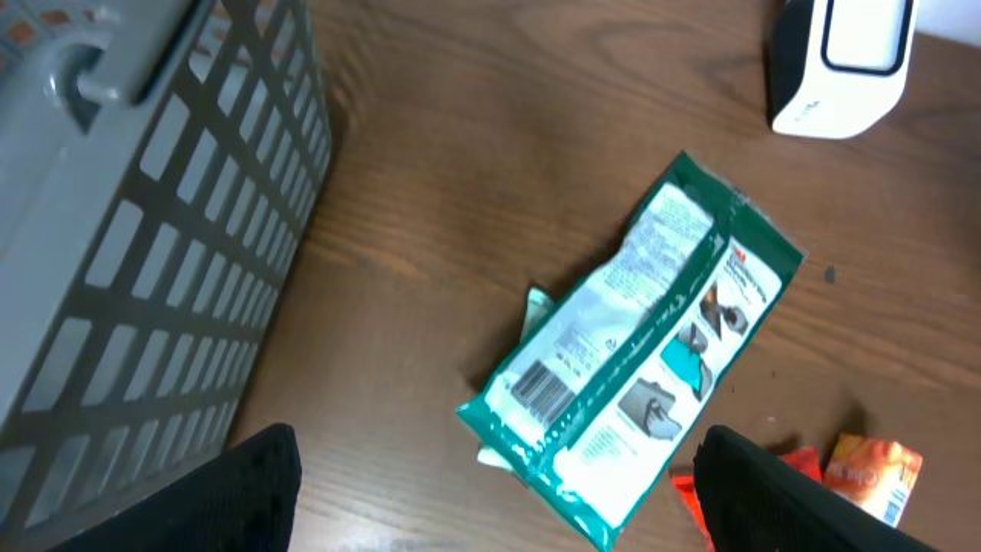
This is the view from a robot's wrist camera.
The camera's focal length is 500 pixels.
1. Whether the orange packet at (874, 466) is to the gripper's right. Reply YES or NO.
YES.
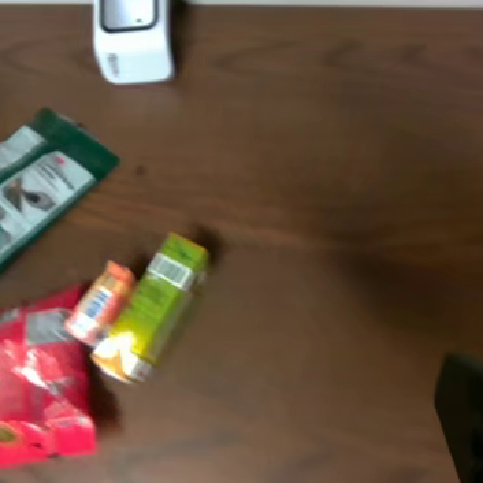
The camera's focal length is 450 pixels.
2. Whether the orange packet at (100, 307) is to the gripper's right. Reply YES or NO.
NO.
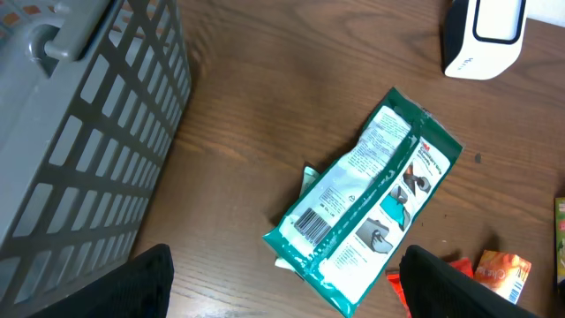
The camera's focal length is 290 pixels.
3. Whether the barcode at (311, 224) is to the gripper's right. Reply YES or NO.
YES.
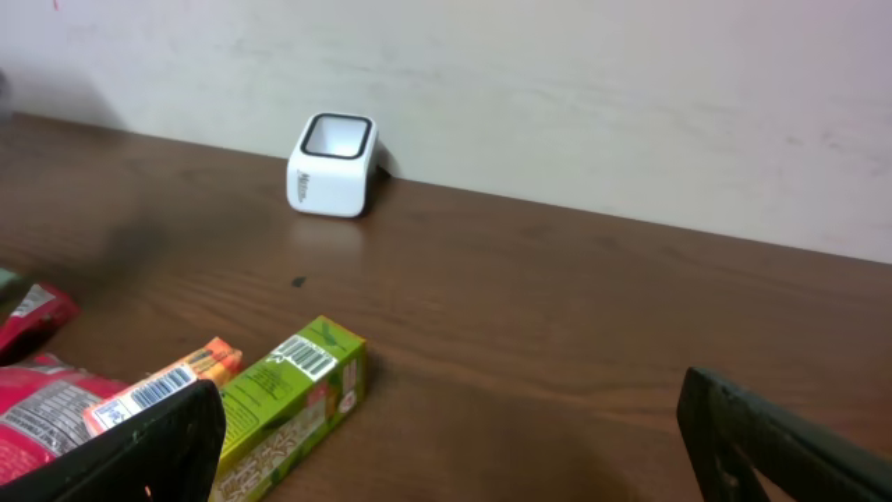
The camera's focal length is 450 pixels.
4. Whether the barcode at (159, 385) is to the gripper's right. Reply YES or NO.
NO.
